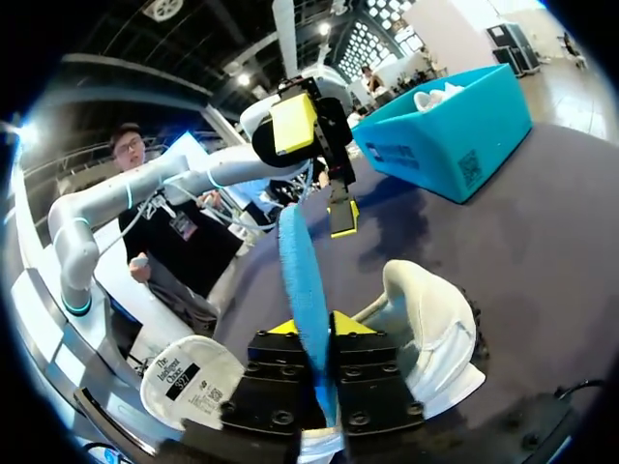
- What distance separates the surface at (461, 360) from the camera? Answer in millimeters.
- roughly 76 mm
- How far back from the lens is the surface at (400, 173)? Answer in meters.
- roughly 0.392 m
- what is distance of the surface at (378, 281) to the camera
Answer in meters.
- roughly 0.259 m
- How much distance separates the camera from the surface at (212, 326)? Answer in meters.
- roughly 2.294 m
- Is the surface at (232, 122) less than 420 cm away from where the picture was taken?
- no
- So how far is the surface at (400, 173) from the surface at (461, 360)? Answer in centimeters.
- roughly 38.5 cm
